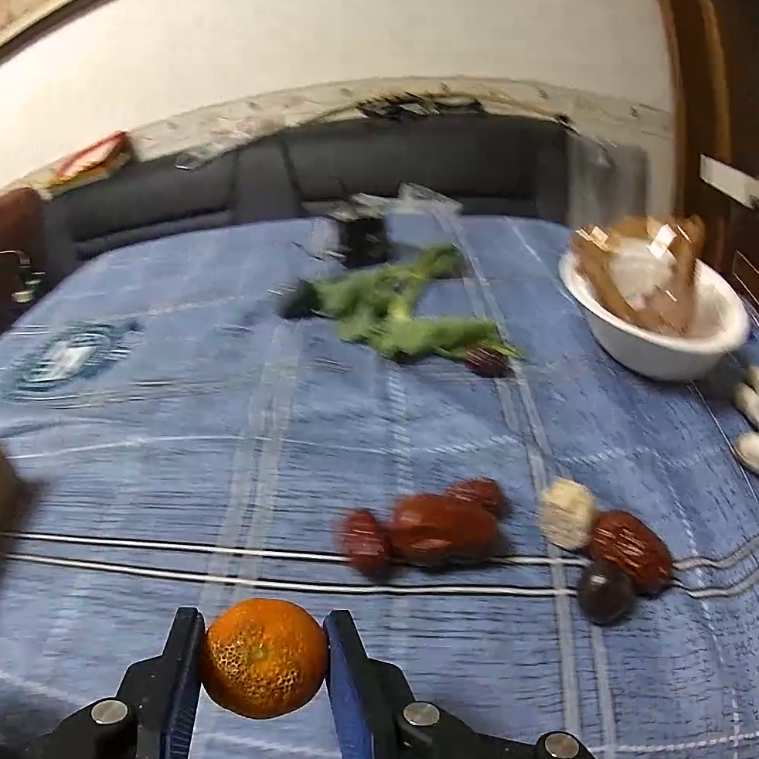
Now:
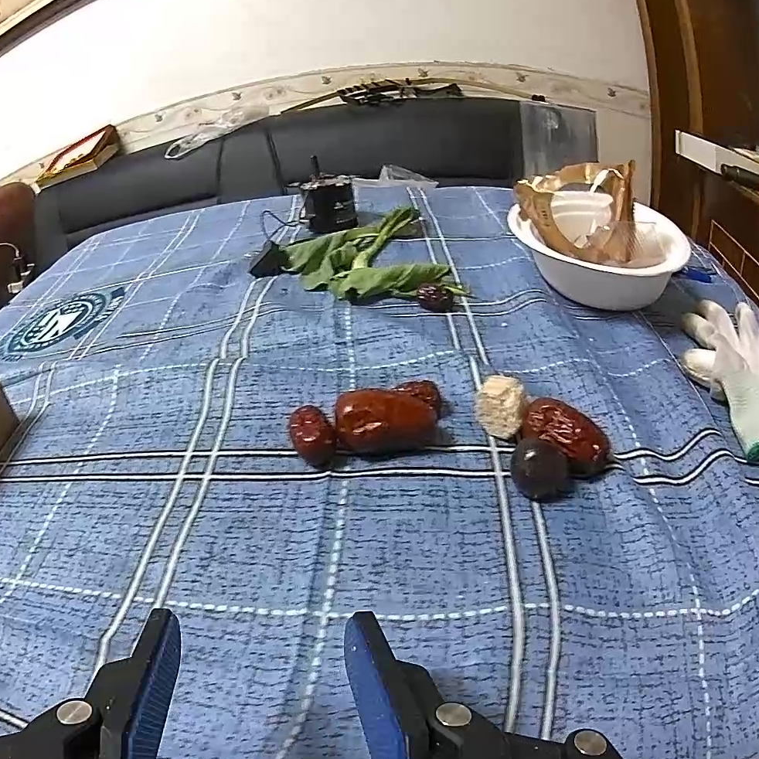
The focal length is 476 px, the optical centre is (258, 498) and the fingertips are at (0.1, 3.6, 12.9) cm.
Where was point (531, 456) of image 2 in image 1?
[599, 582]
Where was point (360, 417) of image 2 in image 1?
[421, 532]
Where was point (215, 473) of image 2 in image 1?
[254, 578]
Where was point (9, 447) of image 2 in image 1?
[16, 515]
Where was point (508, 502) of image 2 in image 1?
[570, 626]
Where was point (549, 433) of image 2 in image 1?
[617, 554]
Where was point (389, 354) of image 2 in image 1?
[443, 436]
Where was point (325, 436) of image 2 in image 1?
[382, 549]
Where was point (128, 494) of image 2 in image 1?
[155, 594]
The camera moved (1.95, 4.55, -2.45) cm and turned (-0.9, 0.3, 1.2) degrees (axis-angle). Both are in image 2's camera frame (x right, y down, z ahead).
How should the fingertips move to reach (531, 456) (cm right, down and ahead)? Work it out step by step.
Same point in image 1: (599, 582)
Lens distortion: too large to triangulate
Depth by eye ≈ 17.6 cm
Right of the camera ≈ 11.4 cm
Down from the camera ≈ -1.7 cm
From the fingertips = (right, down, depth) - fingertips = (11.4, -1.7, 17.6) - (0.1, 3.6, 12.9) = (11.3, -5.3, 4.7) cm
Between the fingers? no
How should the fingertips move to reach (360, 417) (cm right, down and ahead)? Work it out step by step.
Same point in image 1: (421, 532)
Lens distortion: small
With the camera's turn undone = (421, 532) rotated by (0.9, -0.3, -1.2) degrees = (419, 521)
Disparity in y = 521 - 417 = 104 px
Pixels from centre = 521 - 498 = 23 px
Depth = (focal length · move down - pixels from centre · move ahead) / disparity = (476 · 4.55 - 23 · (-2.45)) / 104 = (2165.8 - (-56.35)) / 104 = 2222.15 / 104 = 21.4 cm
Right of the camera = (x - centre x) · depth / focal length = (360 - 258) · 21.4 / 476 = 4.6 cm
Down from the camera = (y - centre y) · depth / focal length = (417 - 498) · 21.4 / 476 = -3.6 cm
From the fingertips = (right, down, depth) - fingertips = (4.6, -3.6, 21.4) - (0.1, 3.6, 12.9) = (4.5, -7.2, 8.5) cm
Between the fingers? no
